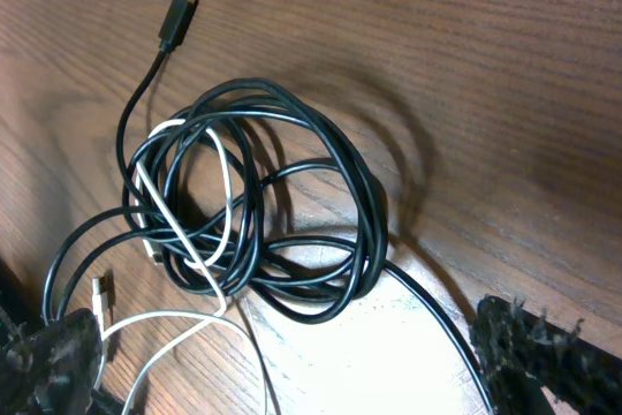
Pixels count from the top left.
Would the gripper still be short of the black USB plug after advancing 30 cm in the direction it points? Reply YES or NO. NO
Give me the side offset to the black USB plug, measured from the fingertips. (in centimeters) left: 6.4 cm
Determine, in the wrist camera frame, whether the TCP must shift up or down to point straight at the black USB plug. up
